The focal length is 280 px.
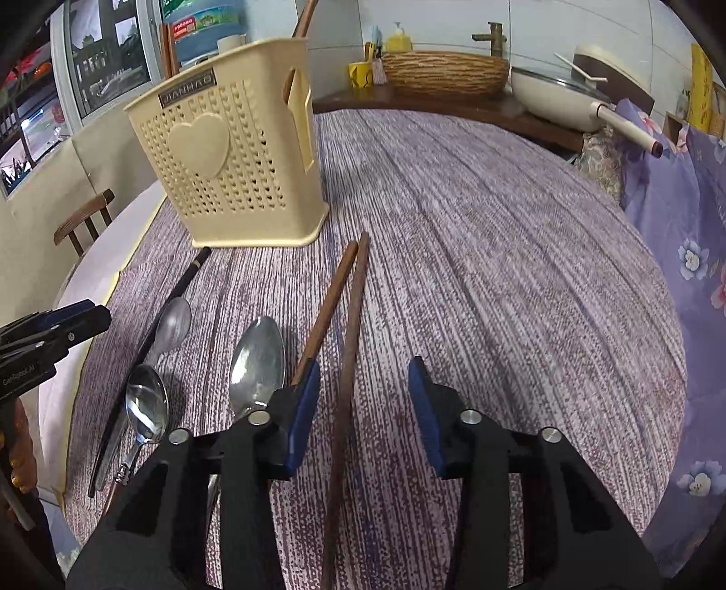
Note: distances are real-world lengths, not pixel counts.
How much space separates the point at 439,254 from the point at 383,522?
0.554ft

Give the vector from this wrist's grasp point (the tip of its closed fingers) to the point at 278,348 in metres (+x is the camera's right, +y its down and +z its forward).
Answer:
(-0.044, -0.008, 0.008)

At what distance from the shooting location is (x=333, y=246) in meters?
0.210

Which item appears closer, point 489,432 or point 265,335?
point 489,432

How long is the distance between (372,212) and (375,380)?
5.92 inches

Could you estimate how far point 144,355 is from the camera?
0.155 meters

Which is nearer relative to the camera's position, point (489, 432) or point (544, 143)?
point (489, 432)

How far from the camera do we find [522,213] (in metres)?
0.221

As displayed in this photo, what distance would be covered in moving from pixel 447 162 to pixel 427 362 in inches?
10.09

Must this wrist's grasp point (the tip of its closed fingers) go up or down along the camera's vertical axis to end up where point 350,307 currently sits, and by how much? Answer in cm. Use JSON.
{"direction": "up", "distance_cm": 2.8}

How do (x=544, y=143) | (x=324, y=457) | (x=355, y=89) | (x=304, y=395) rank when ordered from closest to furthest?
(x=304, y=395) < (x=324, y=457) < (x=544, y=143) < (x=355, y=89)

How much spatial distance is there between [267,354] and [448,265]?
12.9 centimetres

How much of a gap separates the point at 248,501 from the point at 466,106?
0.738 metres

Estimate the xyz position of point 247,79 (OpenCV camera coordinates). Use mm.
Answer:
(-65, -120, 112)

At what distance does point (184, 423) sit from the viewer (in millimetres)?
124

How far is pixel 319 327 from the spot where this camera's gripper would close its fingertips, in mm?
43

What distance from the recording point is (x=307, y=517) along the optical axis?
0.306 feet

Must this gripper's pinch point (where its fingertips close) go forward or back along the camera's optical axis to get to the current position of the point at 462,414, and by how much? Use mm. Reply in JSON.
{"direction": "back", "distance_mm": 57}

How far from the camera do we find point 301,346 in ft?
0.507

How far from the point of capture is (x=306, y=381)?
0.319 ft

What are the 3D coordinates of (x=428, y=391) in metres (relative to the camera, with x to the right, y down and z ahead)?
(0.022, 0.033, 0.088)

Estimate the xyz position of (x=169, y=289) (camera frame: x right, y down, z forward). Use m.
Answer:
(-0.166, -0.004, 0.199)

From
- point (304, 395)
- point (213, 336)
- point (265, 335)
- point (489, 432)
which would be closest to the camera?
point (489, 432)

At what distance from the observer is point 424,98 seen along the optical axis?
0.587 m

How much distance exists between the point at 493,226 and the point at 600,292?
0.347 feet

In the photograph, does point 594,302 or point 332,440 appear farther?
point 594,302

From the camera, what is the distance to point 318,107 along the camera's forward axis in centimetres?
68.5
